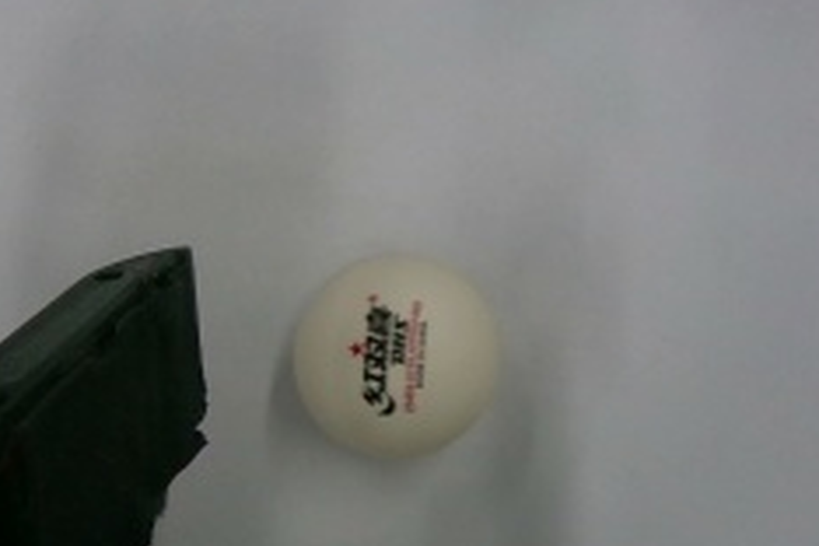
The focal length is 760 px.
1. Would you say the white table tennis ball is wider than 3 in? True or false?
false
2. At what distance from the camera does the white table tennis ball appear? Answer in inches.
The white table tennis ball sits about 5.2 in away.
